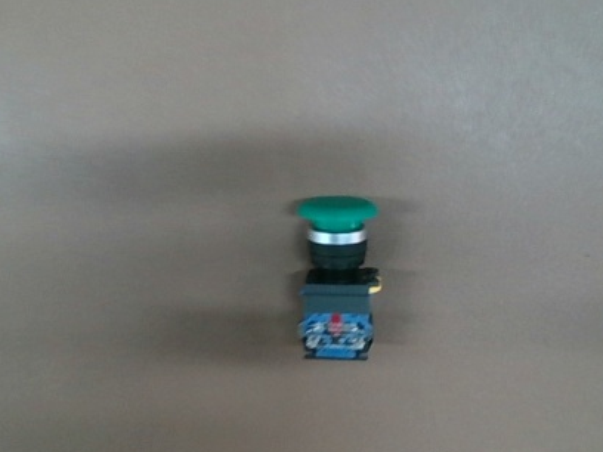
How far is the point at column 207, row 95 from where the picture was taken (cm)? Approximately 29.9 cm.
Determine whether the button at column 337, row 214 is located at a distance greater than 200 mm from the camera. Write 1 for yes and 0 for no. 1
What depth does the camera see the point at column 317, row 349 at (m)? Approximately 0.284 m.
